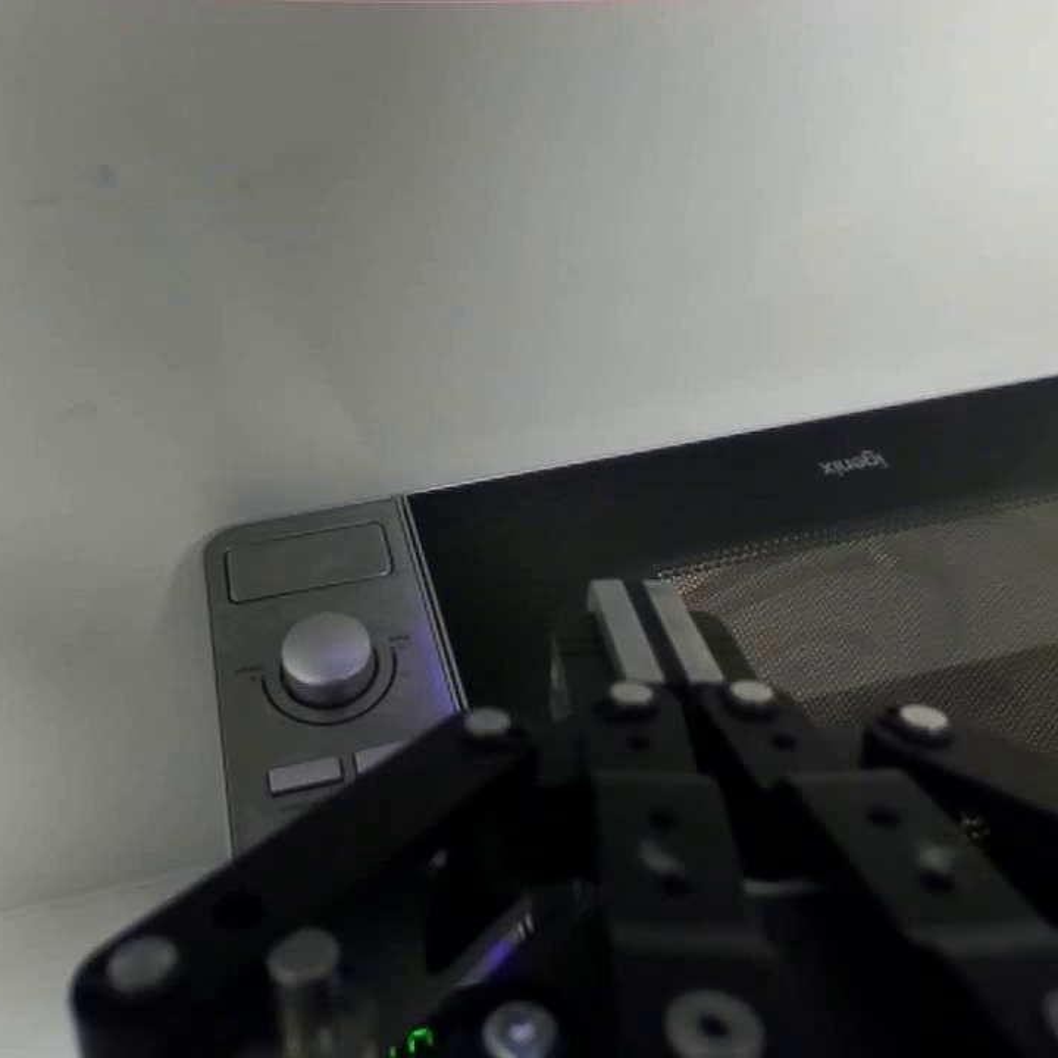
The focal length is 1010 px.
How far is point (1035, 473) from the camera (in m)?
0.394
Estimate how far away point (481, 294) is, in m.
0.344
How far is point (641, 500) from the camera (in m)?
0.389
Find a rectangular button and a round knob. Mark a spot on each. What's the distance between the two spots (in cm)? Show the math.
Rectangular button: pixel (296, 776), depth ≈ 30.8 cm
Round knob: pixel (328, 666), depth ≈ 32.2 cm
Offset across the image ≈ 3.3 cm
Depth offset = 32.2 - 30.8 = 1.4 cm
Total distance = √(offset across the image² + depth offset²) = √(3.3² + 1.4²) = 3.6 cm
